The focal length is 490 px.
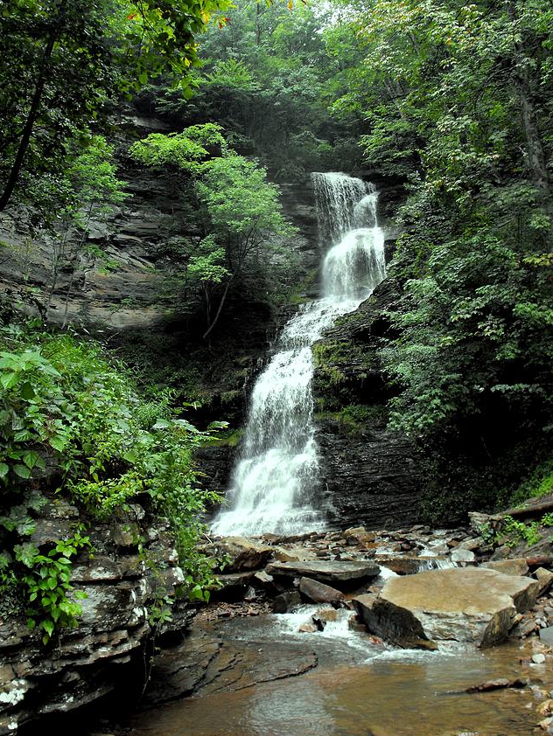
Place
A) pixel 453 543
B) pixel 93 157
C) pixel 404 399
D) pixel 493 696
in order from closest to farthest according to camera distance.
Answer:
pixel 493 696 < pixel 453 543 < pixel 404 399 < pixel 93 157

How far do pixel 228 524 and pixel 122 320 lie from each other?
10.9 metres

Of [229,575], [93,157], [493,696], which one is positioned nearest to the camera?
[493,696]

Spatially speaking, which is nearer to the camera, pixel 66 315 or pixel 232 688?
pixel 232 688

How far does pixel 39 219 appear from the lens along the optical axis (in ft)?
20.7

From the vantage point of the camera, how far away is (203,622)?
21.5ft

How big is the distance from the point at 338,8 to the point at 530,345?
992 inches

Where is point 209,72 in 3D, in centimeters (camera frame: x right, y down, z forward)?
(-353, -1562, 2555)

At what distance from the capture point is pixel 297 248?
23.8m

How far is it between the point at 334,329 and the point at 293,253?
20.6 feet

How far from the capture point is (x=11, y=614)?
2823mm

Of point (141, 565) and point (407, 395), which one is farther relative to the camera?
point (407, 395)

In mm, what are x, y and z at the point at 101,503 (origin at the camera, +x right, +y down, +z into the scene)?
(-1272, 985, 3550)

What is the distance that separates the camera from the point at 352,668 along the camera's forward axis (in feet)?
15.6

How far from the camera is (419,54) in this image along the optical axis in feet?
42.2

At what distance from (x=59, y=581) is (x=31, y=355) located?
1.43 m

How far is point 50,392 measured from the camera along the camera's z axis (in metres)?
3.65

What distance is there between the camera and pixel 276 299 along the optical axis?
21.4 m

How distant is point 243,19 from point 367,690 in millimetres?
30319

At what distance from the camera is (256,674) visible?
4.77 meters

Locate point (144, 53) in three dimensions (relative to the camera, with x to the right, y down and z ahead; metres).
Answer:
(-1.08, -2.58, 3.97)

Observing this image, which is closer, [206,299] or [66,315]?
[66,315]

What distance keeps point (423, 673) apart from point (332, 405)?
1041 centimetres
